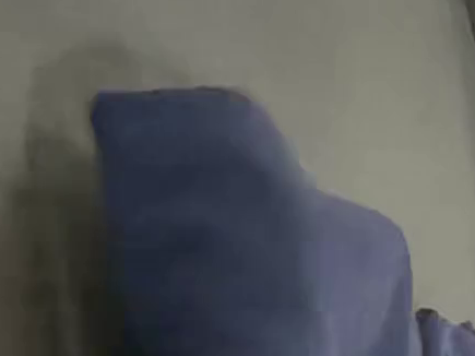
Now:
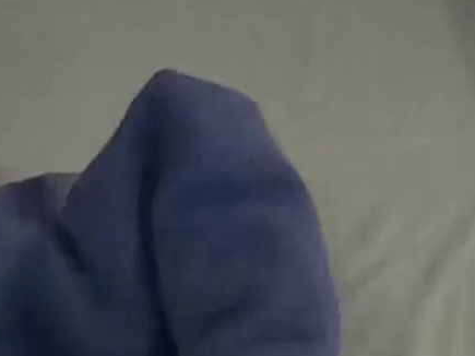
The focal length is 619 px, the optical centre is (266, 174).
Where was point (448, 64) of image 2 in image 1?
[465, 169]
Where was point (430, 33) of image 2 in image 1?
[461, 137]
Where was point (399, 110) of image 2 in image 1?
[448, 197]
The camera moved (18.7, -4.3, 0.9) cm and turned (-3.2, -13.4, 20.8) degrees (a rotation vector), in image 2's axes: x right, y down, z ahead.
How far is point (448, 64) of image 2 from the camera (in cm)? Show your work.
Match in image 1: (465, 169)
Lens distortion: too large to triangulate
Depth: about 67.0 cm
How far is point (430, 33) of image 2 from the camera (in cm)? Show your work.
Match in image 1: (461, 137)
Lens distortion: too large to triangulate
Depth: about 66.9 cm
